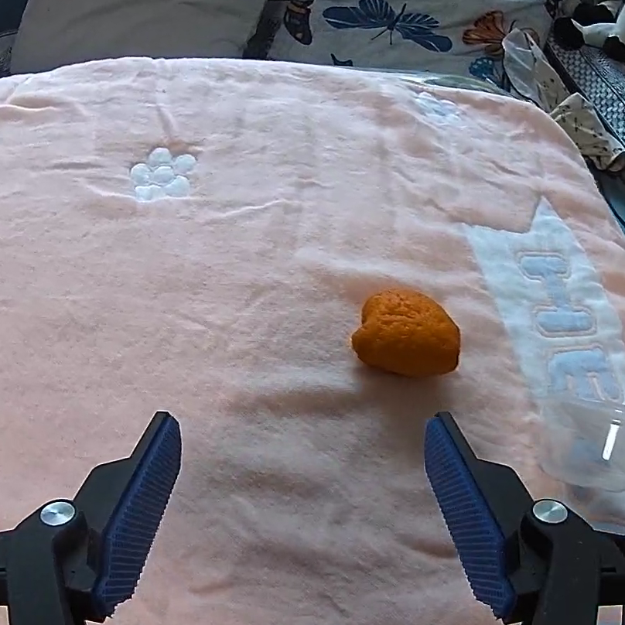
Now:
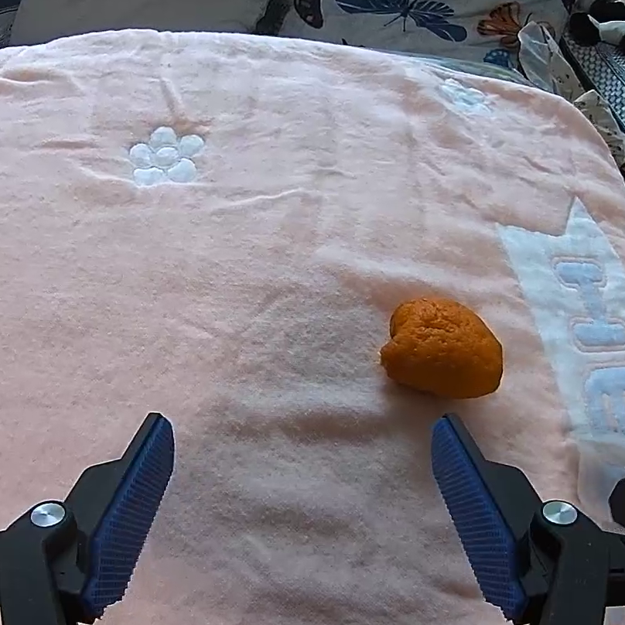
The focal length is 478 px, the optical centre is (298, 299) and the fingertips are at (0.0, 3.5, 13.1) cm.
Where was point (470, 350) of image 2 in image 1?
[429, 333]
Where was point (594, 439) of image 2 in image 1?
[557, 416]
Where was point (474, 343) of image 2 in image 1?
[433, 327]
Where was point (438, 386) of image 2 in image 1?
[401, 365]
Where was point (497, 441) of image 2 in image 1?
[460, 415]
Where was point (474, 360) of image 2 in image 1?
[432, 341]
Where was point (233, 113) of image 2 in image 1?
[222, 133]
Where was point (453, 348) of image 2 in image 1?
[414, 331]
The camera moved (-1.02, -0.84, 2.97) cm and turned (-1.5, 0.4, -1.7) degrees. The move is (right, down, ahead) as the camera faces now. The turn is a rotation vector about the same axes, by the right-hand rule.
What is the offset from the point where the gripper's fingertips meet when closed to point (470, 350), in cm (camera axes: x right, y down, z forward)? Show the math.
Same point in image 1: (429, 333)
Lens distortion: too large to triangulate
Depth ≈ 17.3 cm
Right of the camera ≈ 6.6 cm
Down from the camera ≈ 1.9 cm
From the fingertips = (right, down, depth) − fingertips = (6.6, 1.9, 17.3) − (0.0, 3.5, 13.1) = (6.6, -1.6, 4.2) cm
If I closed now, would that point be between the fingertips? no
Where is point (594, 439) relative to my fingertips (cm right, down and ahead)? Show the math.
Same point in image 1: (557, 416)
Lens distortion: too large to triangulate
Depth ≈ 18.8 cm
Right of the camera ≈ 14.1 cm
Down from the camera ≈ 6.6 cm
From the fingertips = (right, down, depth) − fingertips = (14.1, 6.6, 18.8) − (0.0, 3.5, 13.1) = (14.1, 3.1, 5.7) cm
If I closed now, would that point be between the fingertips? no
